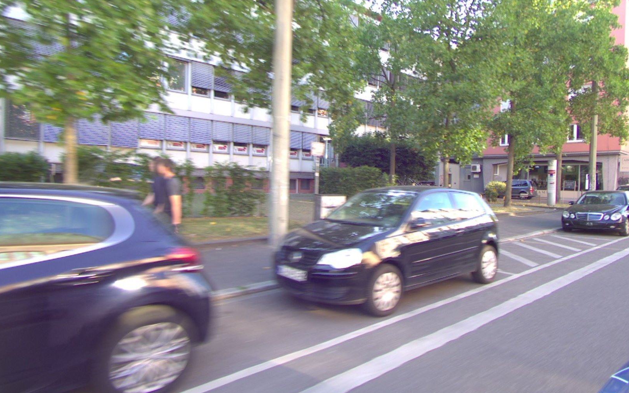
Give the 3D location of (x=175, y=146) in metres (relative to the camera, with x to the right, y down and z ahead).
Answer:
(-8.22, -2.83, 22.71)

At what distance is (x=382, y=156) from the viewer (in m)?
26.5

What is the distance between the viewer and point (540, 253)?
8475 millimetres

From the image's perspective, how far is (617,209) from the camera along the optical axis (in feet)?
40.6

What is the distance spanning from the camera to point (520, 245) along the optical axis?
9703 mm

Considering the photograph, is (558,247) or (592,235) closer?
(558,247)

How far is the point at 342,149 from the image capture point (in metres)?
22.4

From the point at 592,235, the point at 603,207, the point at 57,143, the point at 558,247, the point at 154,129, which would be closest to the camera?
the point at 558,247

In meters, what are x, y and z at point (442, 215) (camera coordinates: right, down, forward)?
(1.83, 0.26, 5.57)

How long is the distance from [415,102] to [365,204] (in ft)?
41.8

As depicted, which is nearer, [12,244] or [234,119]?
[12,244]

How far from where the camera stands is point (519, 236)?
11.4m

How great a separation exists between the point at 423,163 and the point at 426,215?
2092 centimetres

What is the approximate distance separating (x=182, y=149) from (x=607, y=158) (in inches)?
1245

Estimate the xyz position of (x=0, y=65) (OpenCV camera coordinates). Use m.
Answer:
(-6.25, -2.52, 7.60)

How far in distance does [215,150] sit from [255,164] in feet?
42.1

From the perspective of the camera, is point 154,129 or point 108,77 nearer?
point 108,77

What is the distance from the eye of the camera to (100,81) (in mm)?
6499

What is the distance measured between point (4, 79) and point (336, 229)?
7545 millimetres

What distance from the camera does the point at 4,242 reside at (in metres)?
3.27

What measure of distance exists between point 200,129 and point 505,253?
761 inches

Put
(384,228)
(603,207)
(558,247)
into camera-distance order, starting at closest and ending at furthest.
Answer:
(384,228) → (558,247) → (603,207)

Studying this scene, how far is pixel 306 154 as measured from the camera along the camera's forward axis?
29332 millimetres
